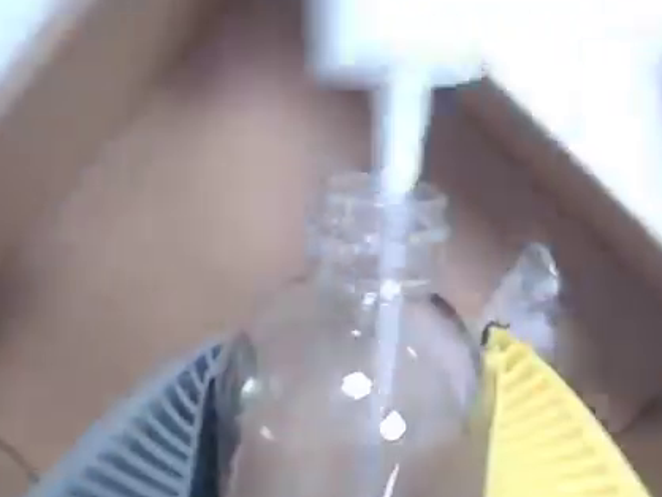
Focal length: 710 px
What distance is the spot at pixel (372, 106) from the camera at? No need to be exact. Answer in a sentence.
It's about 18 centimeters away.

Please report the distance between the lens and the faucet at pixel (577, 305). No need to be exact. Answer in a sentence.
I can't find the faucet in this picture.

